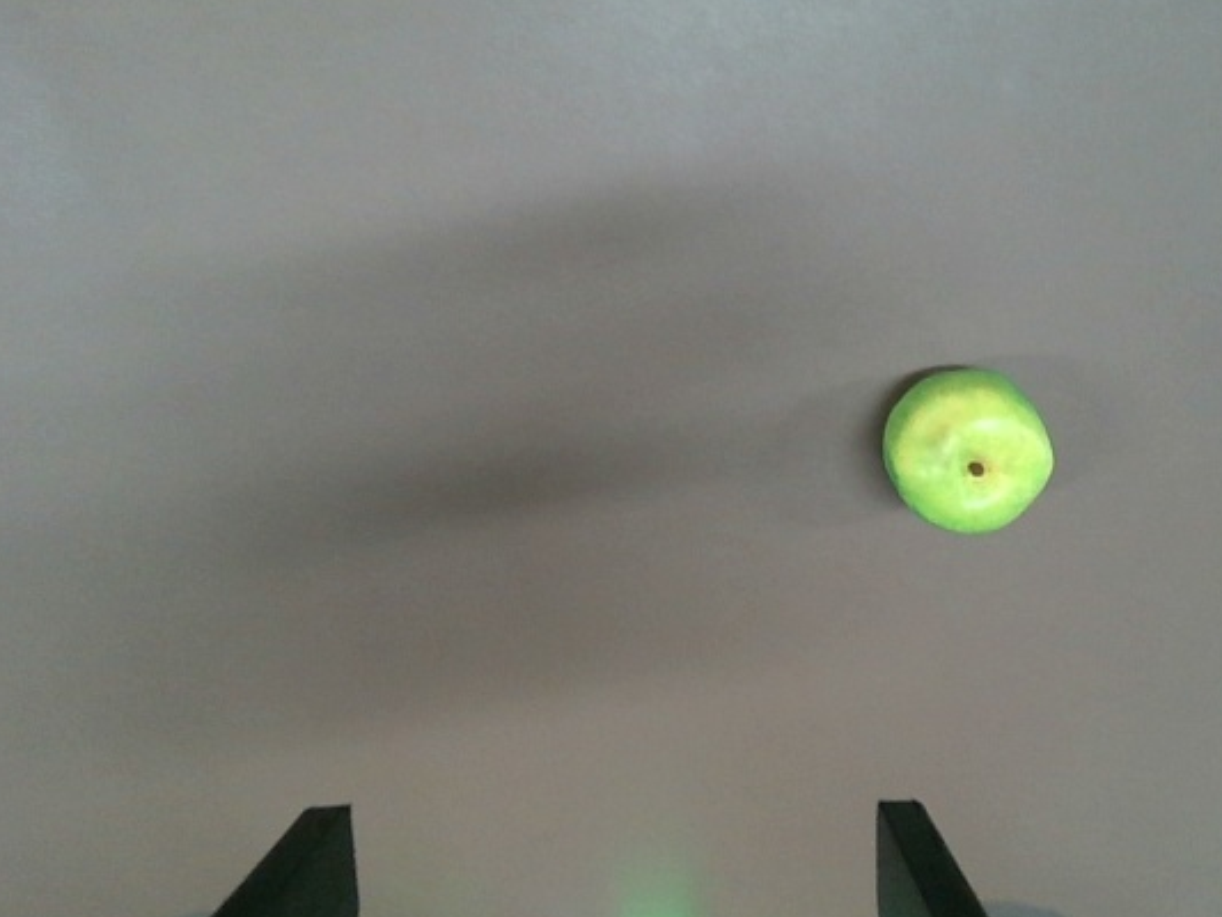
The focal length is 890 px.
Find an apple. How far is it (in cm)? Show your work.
Pixel: (970, 450)
Endpoints: (906, 390), (1026, 510)
Span in pixels = sqrt((1026 - 906)**2 + (510 - 390)**2) = 170 px
Physical span ~ 8.3 cm
Depth = focal length * physical span / span in pixels = 890 * 8.3 / 170 = 43.5 cm
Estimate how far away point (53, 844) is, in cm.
61.5
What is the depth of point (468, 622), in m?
0.54
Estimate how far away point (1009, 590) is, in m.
0.53
